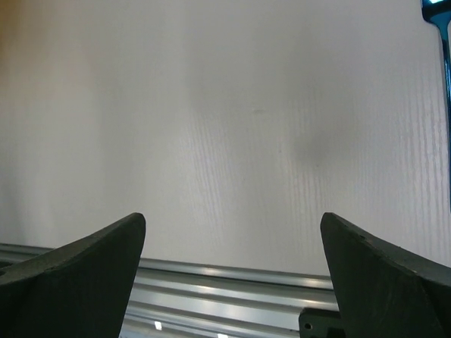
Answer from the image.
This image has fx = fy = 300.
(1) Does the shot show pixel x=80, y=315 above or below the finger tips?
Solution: below
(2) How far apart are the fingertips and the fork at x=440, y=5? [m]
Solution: 0.226 metres
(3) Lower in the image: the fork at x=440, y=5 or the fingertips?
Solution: the fingertips
